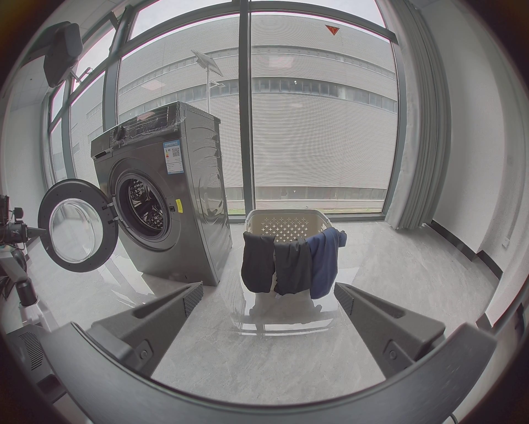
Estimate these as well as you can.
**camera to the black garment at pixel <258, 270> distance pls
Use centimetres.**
~53.3 cm.

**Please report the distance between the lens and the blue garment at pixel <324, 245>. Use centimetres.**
~50.2 cm.

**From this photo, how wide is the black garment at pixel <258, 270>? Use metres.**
~0.123 m.

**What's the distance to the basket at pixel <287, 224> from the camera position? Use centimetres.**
~77.8 cm.

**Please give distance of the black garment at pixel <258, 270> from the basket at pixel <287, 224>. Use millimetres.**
~327 mm.

